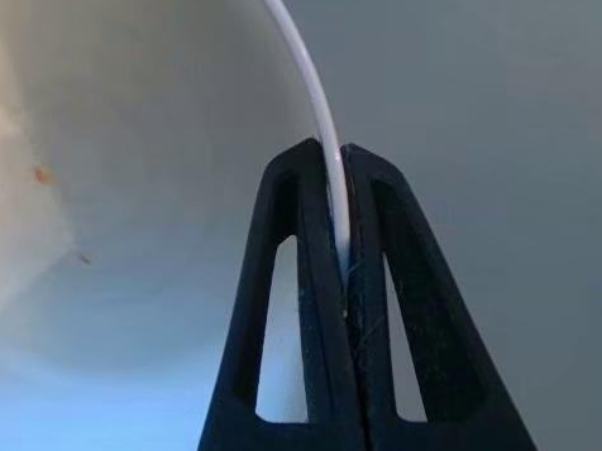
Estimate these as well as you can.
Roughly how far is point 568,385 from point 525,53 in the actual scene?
9.2 cm

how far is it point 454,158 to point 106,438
11.9 cm

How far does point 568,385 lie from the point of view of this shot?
22.6 cm

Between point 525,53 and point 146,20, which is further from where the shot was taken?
point 525,53

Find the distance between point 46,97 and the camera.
16.7 cm

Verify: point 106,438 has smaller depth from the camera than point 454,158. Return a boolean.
true

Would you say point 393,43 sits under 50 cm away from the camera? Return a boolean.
true

